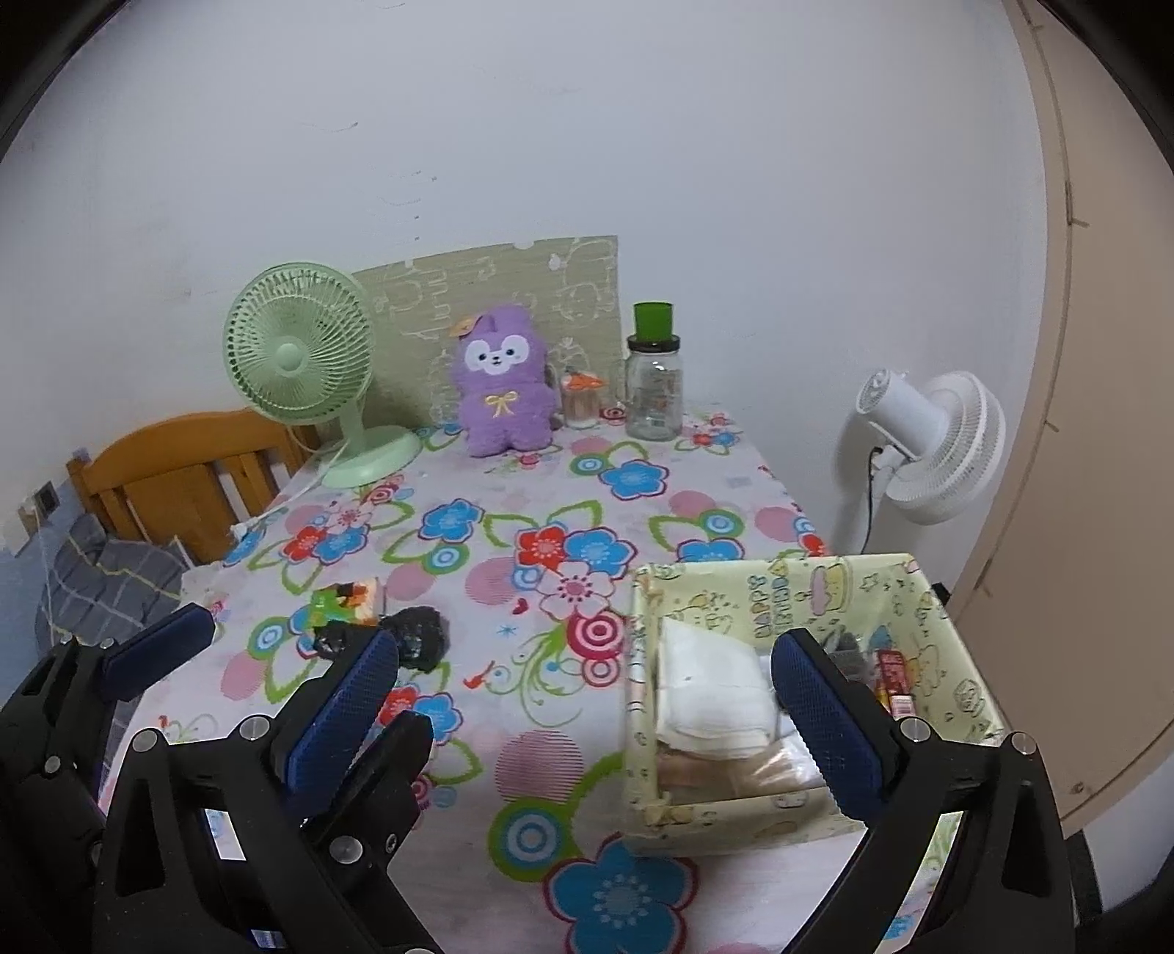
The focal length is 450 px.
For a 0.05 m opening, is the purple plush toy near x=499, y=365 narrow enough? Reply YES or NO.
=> NO
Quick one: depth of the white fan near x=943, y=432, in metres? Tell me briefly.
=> The estimated depth of the white fan near x=943, y=432 from the camera is 0.565 m.
